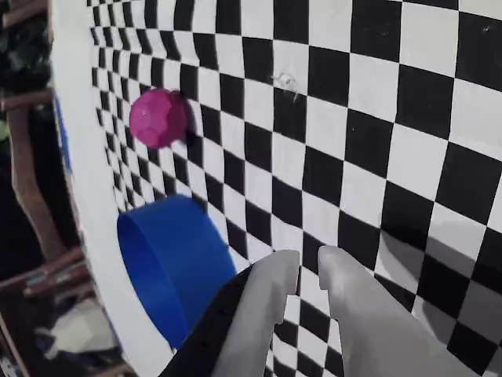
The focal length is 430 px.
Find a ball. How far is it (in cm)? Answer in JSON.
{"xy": [158, 118], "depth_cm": 21.5}
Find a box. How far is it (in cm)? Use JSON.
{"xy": [176, 263], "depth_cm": 22.9}
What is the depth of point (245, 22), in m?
0.17
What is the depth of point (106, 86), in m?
0.34
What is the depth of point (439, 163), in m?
0.12
